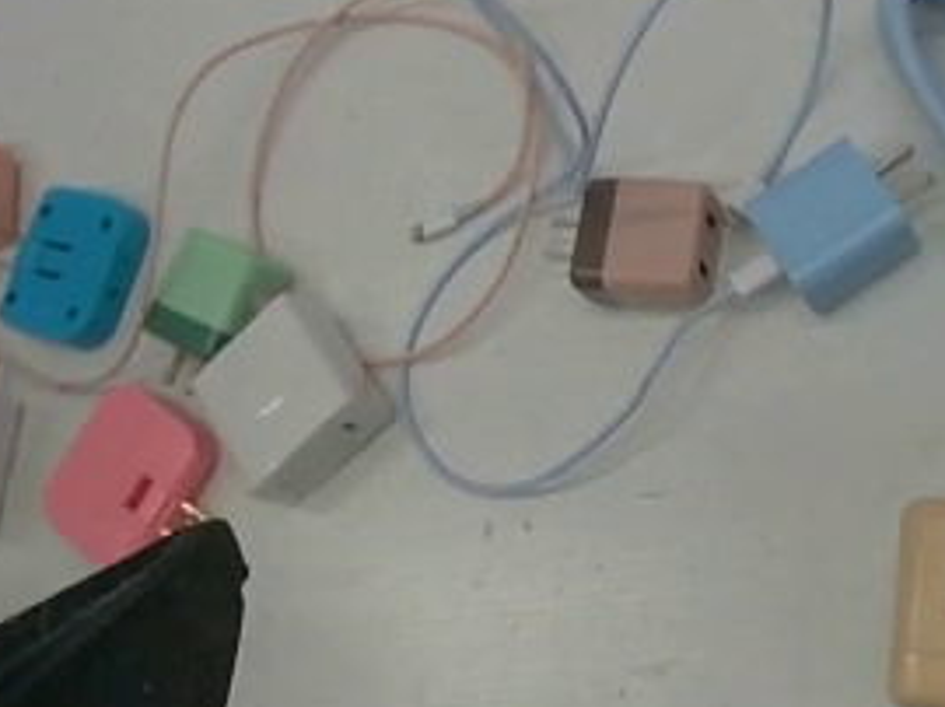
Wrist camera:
Question: Interpolating halfway from the brown plug located at (638, 236) toward the light blue plug located at (831, 229), is the new point to the right or left of where you started?
a) right
b) left
Answer: a

Question: Horizontally speaking, is the brown plug located at (638, 236) between the light blue plug located at (831, 229) and the left edge of the image?
a) yes
b) no
Answer: a

